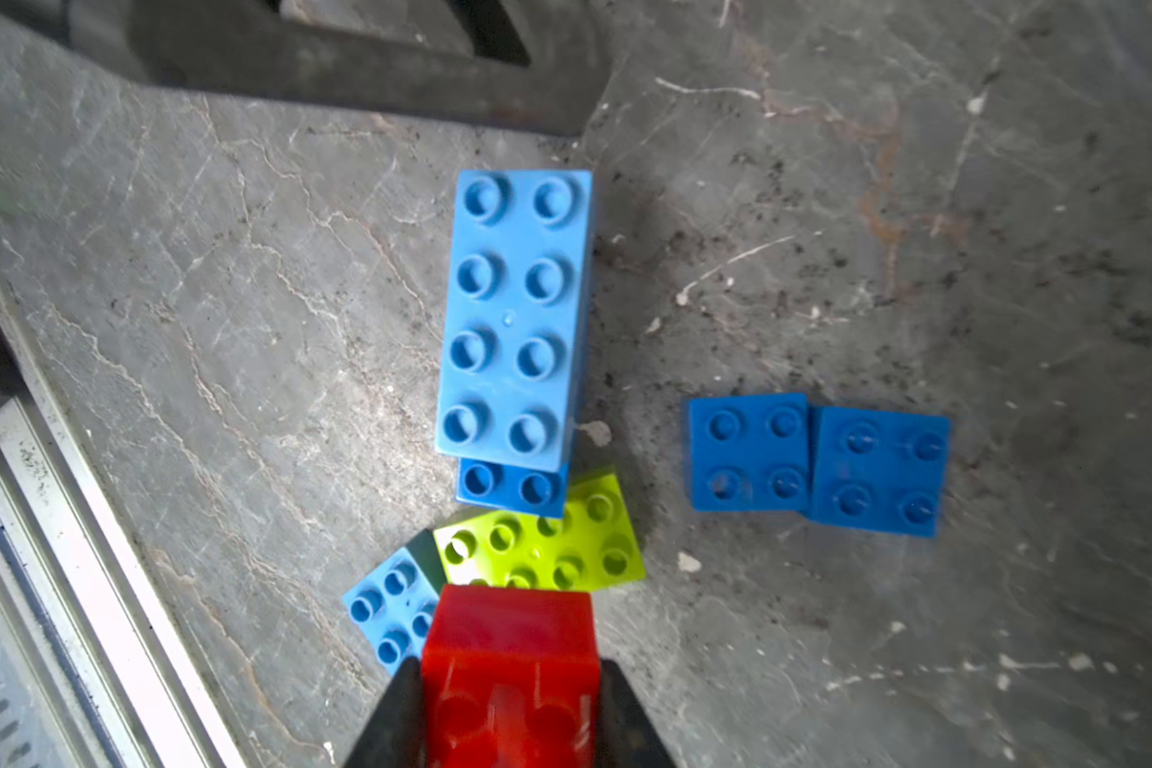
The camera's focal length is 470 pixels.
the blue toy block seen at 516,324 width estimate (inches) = 1.3
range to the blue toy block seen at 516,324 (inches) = 4.3
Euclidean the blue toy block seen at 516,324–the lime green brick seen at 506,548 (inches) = 2.9
